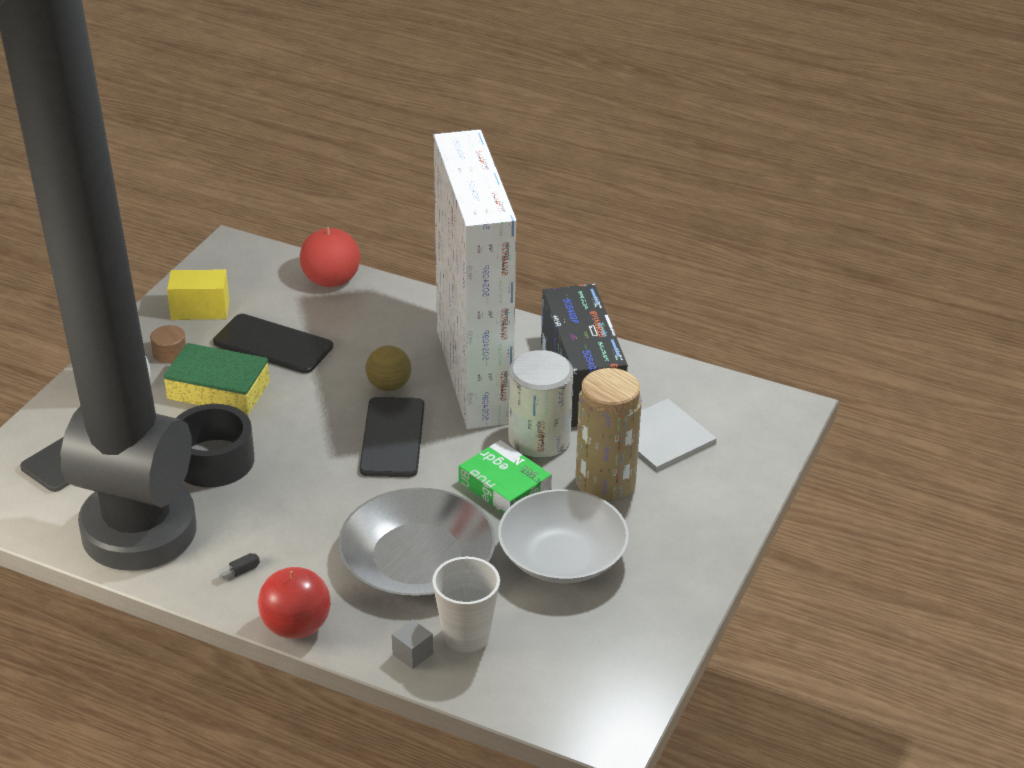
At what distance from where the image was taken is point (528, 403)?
208.6 centimetres

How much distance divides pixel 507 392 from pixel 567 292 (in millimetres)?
175

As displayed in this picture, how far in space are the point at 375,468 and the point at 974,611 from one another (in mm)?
1144

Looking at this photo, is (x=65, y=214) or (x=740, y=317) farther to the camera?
(x=740, y=317)

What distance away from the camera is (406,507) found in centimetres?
204.8

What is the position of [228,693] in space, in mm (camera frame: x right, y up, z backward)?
(-415, -453, -2650)

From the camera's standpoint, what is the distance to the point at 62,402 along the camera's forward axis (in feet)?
7.250

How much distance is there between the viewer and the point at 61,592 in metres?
2.809

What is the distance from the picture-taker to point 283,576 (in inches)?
73.98

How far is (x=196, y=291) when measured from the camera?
91.27 inches

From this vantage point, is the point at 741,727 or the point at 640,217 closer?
the point at 741,727

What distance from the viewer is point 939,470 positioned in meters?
3.060

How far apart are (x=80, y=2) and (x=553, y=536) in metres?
0.790

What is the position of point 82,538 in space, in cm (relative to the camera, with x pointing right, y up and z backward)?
(-47.3, -17.0, -199.1)

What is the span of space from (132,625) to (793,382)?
1.245 m

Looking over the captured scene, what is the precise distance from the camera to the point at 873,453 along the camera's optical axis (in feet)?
10.148

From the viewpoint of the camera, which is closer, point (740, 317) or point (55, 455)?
point (55, 455)

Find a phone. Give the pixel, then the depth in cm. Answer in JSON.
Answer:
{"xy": [392, 437], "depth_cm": 215.2}

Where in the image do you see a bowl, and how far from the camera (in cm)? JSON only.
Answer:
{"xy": [563, 535], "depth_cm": 202.8}
